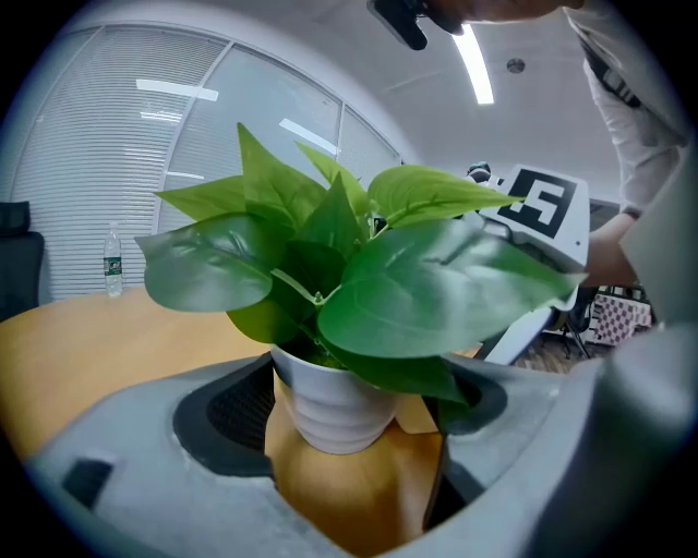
**Question:** Give the depth of the spot at pixel [454, 158] relative to the camera. Answer in m.
**Answer:** About 2.35 meters.

**Question:** Check which of the spot at pixel [396, 138] and the spot at pixel [341, 145] is farther from the camera.
**Answer:** The spot at pixel [396, 138].

**Question:** Calculate the distance from the spot at pixel [257, 209] to the spot at pixel [454, 158]. Answer in m.
**Answer:** About 3.65 meters.

**Question:** Now find how far the spot at pixel [396, 138] is from the spot at pixel [456, 168]. Answer in m.
**Answer:** About 1.35 meters.

**Question:** I'd like the distance from the camera to the spot at pixel [456, 168]. Answer in m.
**Answer:** About 2.37 meters.

**Question:** What is the distance between the camera and the spot at pixel [276, 199]? Answer in m.
**Answer:** About 0.10 meters.

**Question:** Is the spot at pixel [257, 209] at less than 0.05 meters from the camera?
**Answer:** No.

